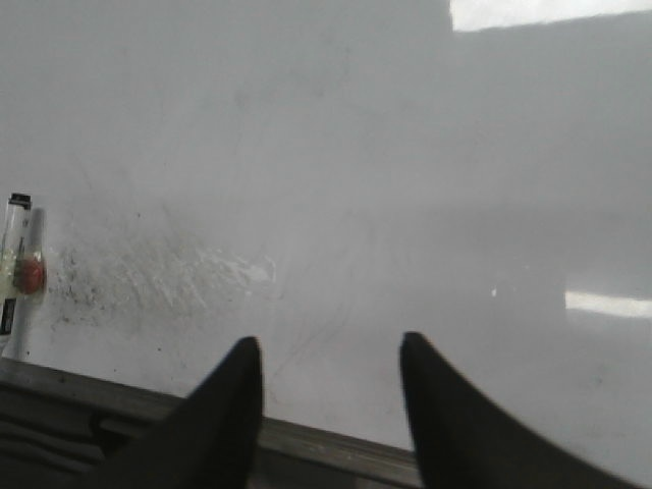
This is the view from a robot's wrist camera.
What's the straight distance from the spot at (287, 232) over to the spot at (494, 215)? (in millimetres) -> 126 millimetres
What's the straight distance from the spot at (366, 249) over to the spot at (32, 95)? (in millimetres) -> 319 millimetres
What's the straight distance from the spot at (212, 82) over to the spot at (597, 240)? (in millimetres) -> 262 millimetres
checking depth order, the spot at (32, 95) or the spot at (212, 82) nearer the camera? -> the spot at (212, 82)
Distance from camera: which is greater, the spot at (494, 215) or the spot at (287, 232)? -> the spot at (287, 232)
From where this photo was taken, how far away is the spot at (544, 265)? (in millimetres) -> 261 millimetres
